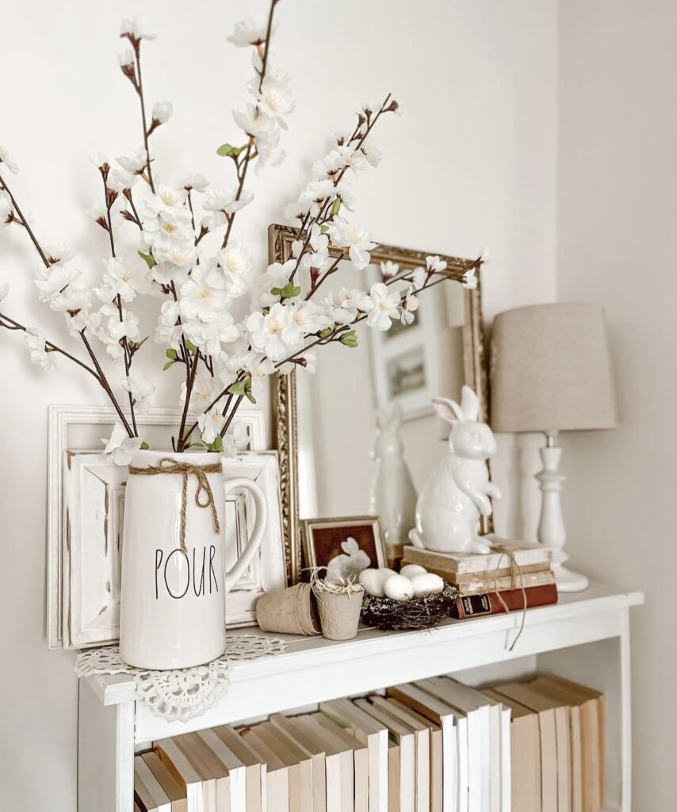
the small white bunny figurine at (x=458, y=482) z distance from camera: 1.5m
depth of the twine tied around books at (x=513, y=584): 1.4m
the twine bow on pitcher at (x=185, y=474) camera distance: 1.2m
